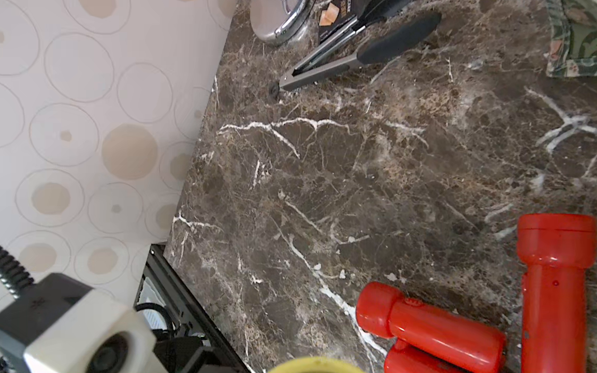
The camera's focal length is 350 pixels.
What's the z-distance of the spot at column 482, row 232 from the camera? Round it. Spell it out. thirty centimetres
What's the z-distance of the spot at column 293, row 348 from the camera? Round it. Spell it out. forty-three centimetres
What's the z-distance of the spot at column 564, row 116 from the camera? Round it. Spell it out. twenty-eight centimetres
